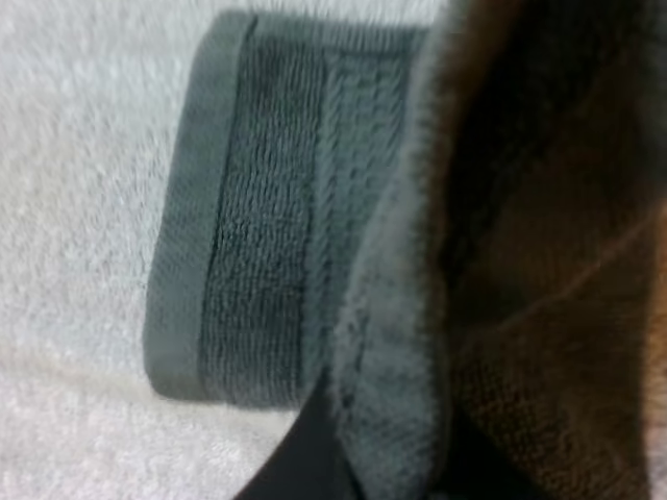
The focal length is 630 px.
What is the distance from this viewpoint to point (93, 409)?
0.842ft

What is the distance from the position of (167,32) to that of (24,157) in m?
0.078

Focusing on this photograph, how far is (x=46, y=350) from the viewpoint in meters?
0.258

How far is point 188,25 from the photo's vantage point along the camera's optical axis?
231 mm

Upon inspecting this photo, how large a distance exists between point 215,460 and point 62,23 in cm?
17.8

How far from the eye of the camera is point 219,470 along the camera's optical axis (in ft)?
0.804

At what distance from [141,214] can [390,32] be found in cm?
11.3

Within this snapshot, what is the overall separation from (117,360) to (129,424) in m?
0.026

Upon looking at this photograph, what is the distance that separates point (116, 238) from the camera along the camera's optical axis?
246mm

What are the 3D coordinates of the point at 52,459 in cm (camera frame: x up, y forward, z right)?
(-8.3, 26.4, -11.9)

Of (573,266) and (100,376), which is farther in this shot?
(100,376)

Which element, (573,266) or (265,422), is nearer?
(573,266)

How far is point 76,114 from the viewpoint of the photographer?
246 mm

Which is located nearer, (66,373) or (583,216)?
(583,216)

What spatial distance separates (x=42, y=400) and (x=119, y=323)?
0.050m

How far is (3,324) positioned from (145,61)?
12.2 cm

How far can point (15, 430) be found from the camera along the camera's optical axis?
26.7cm

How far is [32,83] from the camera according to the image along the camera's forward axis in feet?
0.818

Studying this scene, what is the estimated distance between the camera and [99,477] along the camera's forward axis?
259 mm

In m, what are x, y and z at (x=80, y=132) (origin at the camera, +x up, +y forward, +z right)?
(0.049, 0.246, -0.100)

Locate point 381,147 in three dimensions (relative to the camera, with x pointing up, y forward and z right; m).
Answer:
(0.026, 0.149, 0.010)
